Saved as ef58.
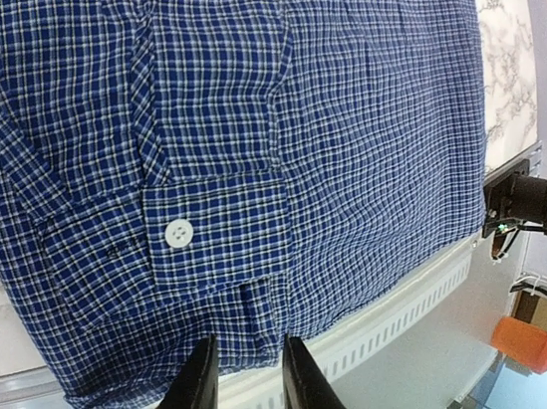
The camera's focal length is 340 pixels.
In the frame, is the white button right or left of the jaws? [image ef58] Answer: Left.
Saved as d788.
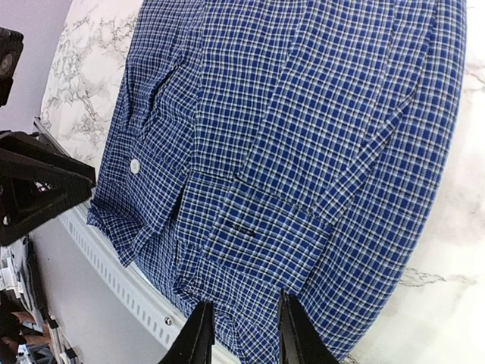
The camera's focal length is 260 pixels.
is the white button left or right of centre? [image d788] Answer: Left.
